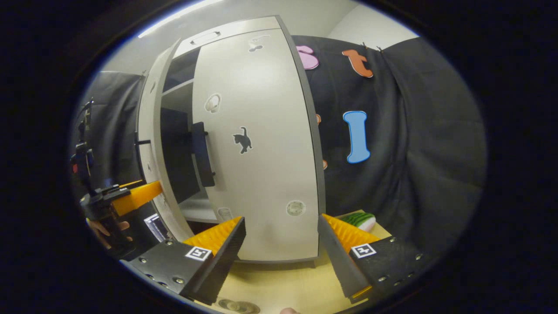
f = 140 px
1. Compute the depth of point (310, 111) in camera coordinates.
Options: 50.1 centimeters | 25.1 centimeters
25.1 centimeters
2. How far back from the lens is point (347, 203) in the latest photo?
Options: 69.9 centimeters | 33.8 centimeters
69.9 centimeters
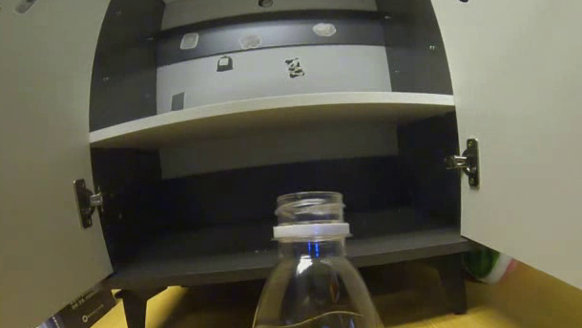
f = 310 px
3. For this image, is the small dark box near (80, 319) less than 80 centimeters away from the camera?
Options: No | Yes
Yes
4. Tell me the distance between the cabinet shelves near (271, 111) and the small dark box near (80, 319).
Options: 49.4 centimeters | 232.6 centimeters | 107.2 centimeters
49.4 centimeters
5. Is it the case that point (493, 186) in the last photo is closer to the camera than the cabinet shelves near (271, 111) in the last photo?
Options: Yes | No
Yes
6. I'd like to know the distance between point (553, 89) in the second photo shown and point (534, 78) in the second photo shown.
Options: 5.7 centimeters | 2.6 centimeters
2.6 centimeters
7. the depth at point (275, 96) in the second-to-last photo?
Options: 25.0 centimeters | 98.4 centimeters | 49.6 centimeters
25.0 centimeters
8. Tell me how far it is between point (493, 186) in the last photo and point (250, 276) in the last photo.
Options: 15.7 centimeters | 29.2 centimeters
29.2 centimeters
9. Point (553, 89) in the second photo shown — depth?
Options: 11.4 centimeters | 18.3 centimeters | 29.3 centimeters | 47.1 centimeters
18.3 centimeters
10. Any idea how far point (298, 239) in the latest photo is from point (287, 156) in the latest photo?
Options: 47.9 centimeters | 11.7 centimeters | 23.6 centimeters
47.9 centimeters
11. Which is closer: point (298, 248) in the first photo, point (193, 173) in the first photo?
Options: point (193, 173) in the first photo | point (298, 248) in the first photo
point (298, 248) in the first photo
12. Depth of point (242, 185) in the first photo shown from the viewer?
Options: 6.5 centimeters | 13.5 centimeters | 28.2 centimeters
28.2 centimeters
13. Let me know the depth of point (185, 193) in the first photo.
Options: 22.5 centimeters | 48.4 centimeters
48.4 centimeters
